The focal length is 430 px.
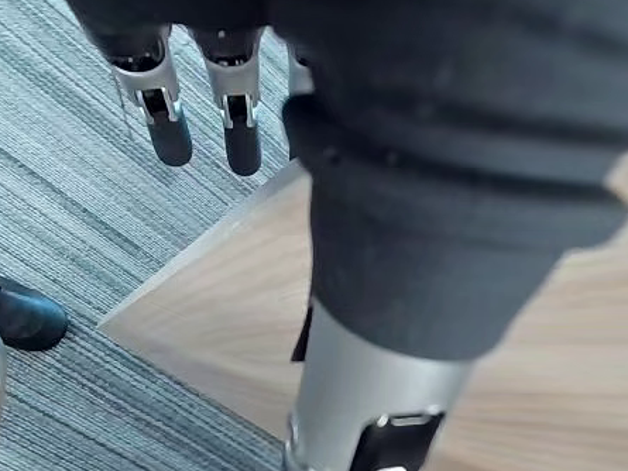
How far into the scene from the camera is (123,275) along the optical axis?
56.6cm

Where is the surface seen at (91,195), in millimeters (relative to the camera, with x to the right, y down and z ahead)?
(-300, -54, 568)

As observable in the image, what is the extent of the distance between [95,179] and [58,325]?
19.9 centimetres

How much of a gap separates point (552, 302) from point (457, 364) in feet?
0.293

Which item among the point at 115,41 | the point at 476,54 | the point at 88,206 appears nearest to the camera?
the point at 476,54

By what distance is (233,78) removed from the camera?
0.166 metres

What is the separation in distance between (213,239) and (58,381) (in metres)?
0.439

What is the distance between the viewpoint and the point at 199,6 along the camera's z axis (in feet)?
0.248

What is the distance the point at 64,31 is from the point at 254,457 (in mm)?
660

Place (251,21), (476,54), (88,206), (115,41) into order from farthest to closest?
(88,206) > (115,41) > (251,21) > (476,54)

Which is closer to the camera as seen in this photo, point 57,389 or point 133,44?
point 133,44

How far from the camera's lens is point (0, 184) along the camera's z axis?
51.7 centimetres

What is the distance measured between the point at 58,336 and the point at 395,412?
553 millimetres

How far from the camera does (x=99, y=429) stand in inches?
20.01

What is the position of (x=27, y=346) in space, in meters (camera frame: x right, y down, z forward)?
(-0.332, 0.129, 0.481)

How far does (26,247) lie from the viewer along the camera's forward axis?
51.5 cm

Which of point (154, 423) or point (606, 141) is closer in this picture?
point (606, 141)

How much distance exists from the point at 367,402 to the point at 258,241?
105 millimetres

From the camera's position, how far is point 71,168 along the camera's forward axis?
0.564 m

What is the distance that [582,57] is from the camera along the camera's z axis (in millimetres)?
44

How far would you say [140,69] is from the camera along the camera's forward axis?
14.0 centimetres

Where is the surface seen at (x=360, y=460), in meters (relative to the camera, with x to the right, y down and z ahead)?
(0.008, 0.038, 0.072)

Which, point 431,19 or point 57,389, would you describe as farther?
point 57,389
